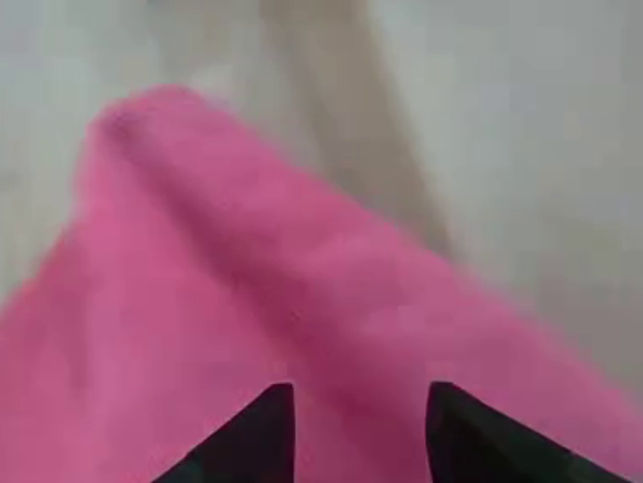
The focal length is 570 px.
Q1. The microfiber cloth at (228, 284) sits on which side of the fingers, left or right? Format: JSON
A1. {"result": "left"}

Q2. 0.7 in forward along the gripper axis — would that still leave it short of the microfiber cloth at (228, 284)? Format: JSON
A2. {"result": true}

